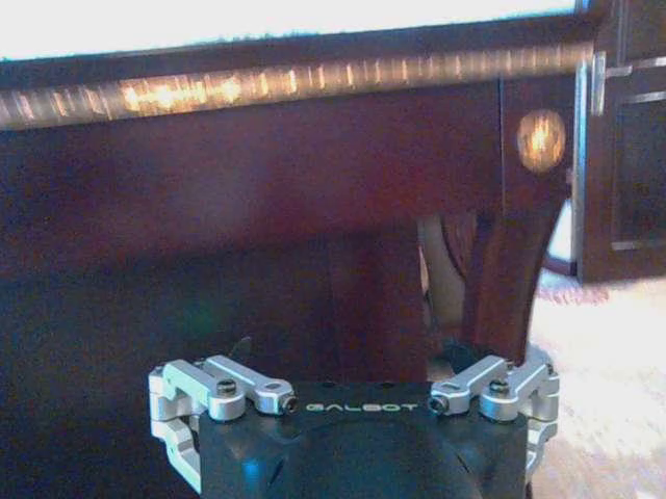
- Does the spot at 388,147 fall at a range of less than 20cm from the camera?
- No
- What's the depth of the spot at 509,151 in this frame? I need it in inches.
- About 14.4in
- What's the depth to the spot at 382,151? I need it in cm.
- About 33.2cm
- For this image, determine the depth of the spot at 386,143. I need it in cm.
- About 33.2cm
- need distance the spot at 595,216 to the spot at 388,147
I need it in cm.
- About 184.0cm
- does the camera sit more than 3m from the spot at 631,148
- No
